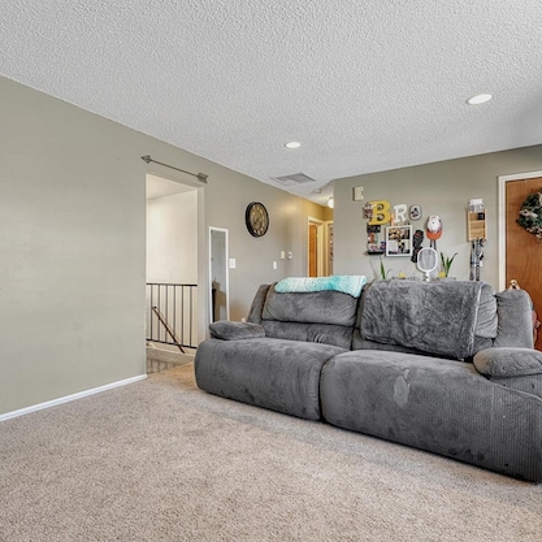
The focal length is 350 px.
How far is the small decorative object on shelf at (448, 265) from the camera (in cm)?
423.8
